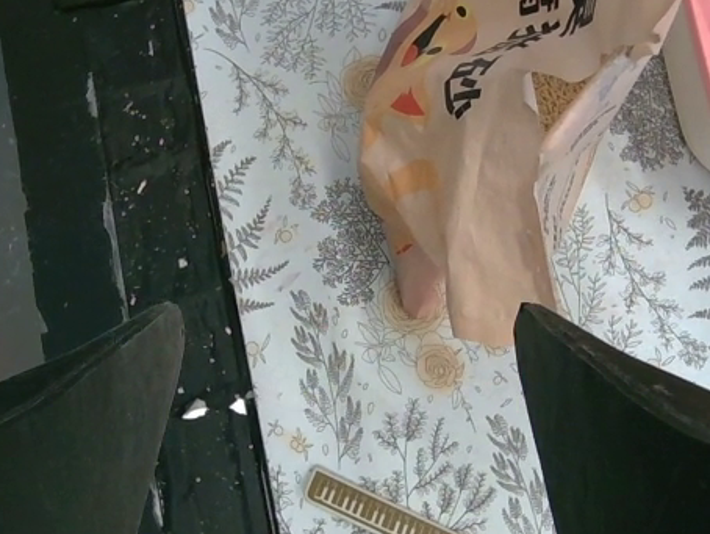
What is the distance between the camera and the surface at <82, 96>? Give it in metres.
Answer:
The depth is 0.404 m.
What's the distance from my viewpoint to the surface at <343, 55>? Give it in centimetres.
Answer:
About 40.6 cm.
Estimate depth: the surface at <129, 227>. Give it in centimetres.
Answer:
It's 39.5 cm away.
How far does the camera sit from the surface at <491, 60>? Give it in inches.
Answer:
Maybe 8.7 in.
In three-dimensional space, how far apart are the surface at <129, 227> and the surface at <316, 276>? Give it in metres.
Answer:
I get 0.126 m.
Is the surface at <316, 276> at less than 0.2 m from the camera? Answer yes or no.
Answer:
no
